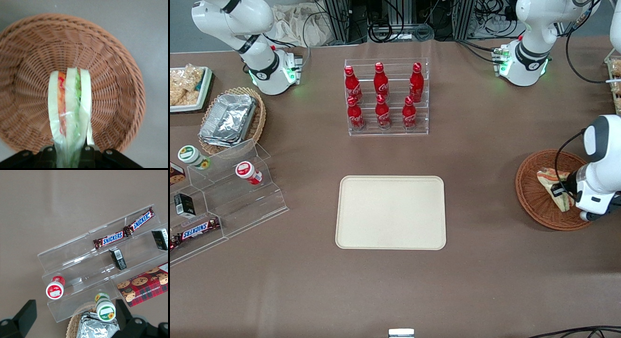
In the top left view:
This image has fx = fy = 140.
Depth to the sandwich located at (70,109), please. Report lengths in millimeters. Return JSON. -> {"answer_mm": 130}
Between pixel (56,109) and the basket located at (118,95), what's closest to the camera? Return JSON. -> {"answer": "pixel (56,109)"}
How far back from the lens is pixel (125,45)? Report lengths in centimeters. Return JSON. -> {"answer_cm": 24.7}
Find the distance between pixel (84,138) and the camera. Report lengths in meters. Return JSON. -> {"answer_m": 0.132}
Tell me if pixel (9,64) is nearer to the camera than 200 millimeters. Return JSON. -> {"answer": false}
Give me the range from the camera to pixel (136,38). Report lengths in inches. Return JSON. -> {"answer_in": 9.5}
